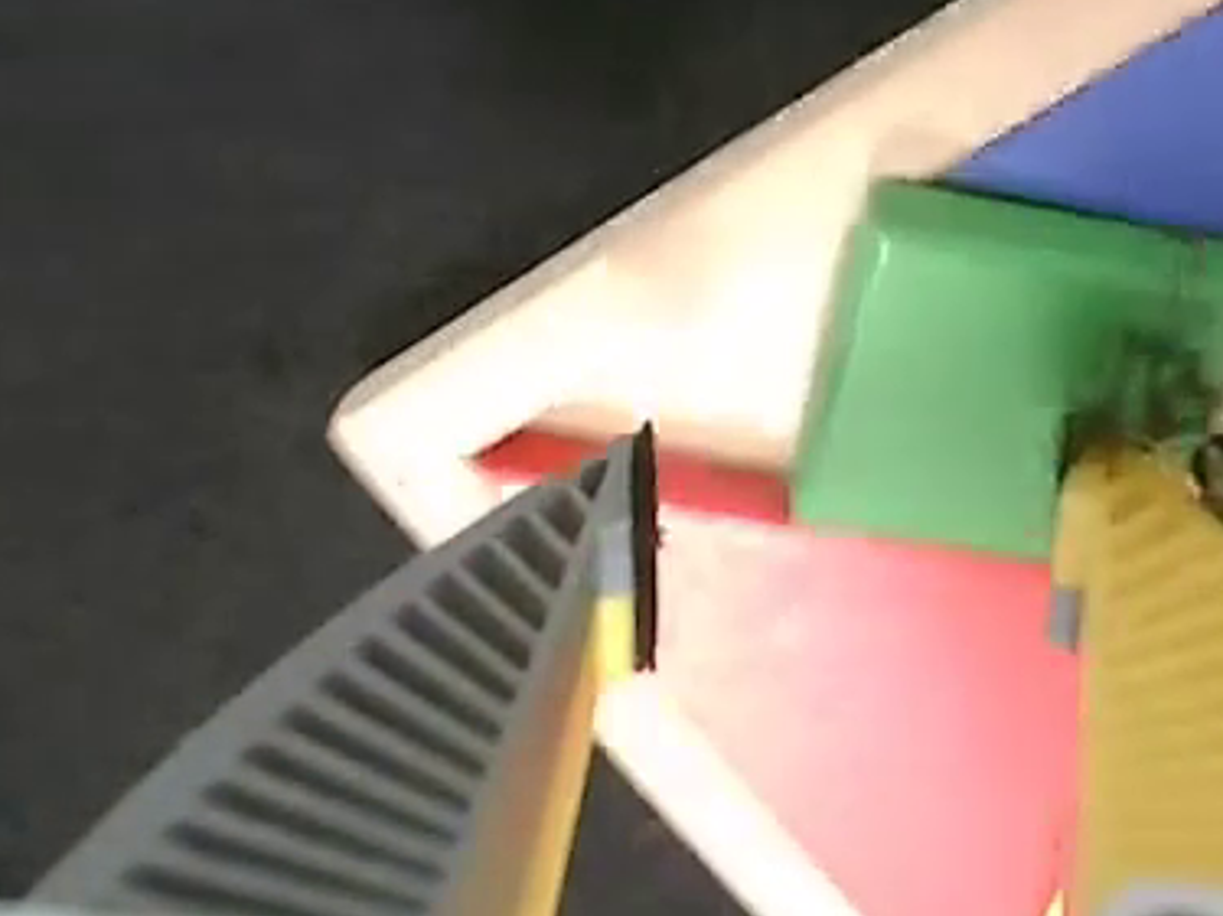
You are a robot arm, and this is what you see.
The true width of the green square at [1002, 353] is 3.4 centimeters.
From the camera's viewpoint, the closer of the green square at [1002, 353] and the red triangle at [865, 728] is the green square.
